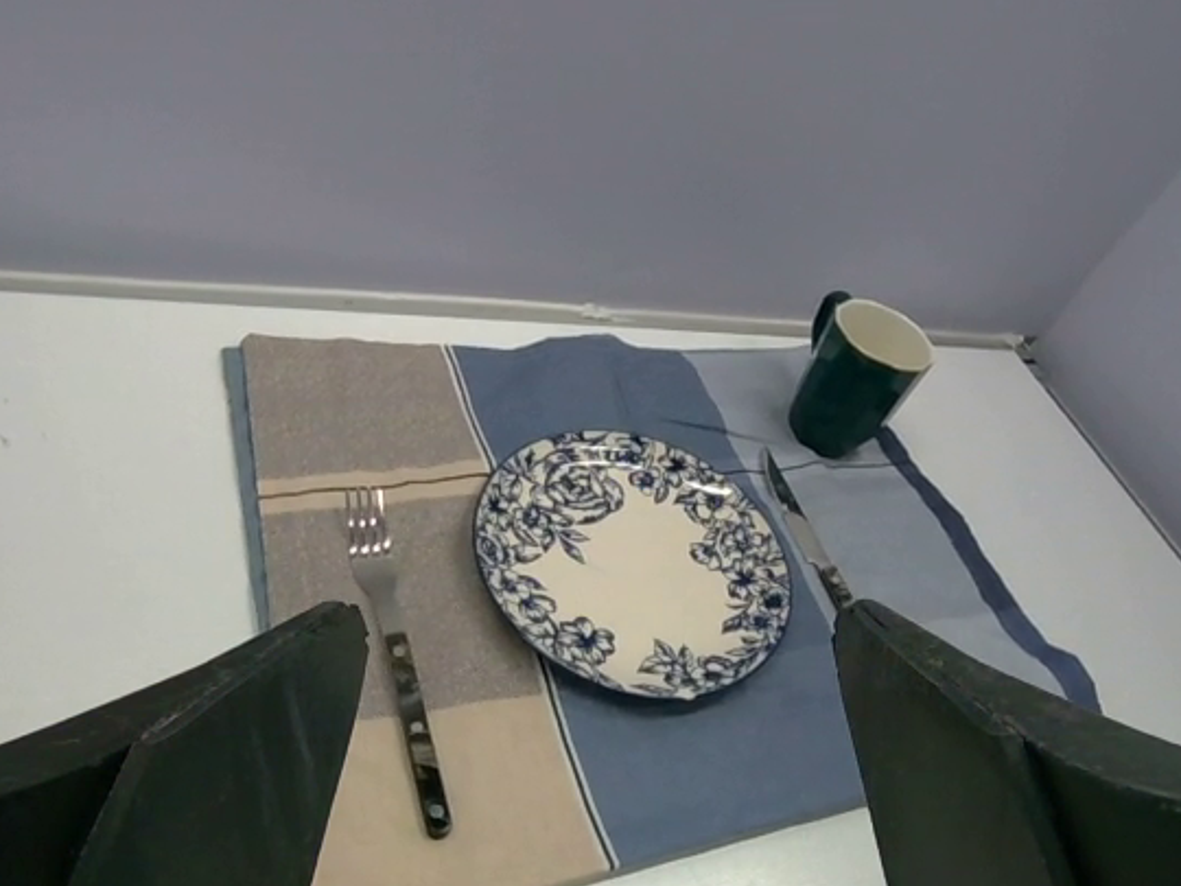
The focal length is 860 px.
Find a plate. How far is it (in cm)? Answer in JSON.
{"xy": [630, 561], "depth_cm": 56.8}
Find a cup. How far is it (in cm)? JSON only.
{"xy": [873, 353], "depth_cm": 66.3}
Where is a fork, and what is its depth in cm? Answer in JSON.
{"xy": [368, 530], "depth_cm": 51.9}
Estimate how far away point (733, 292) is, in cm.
79.8
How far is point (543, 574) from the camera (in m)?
0.54
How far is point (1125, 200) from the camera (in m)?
0.84
